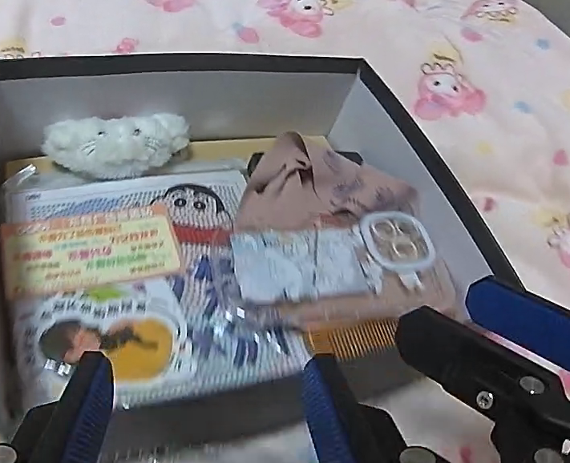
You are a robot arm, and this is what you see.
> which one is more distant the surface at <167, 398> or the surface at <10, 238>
the surface at <10, 238>
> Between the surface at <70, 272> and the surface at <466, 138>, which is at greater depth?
the surface at <466, 138>
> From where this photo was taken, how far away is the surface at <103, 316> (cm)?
25.9cm
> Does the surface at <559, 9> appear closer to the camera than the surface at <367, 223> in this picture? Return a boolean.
false
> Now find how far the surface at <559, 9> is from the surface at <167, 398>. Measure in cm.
79.4cm
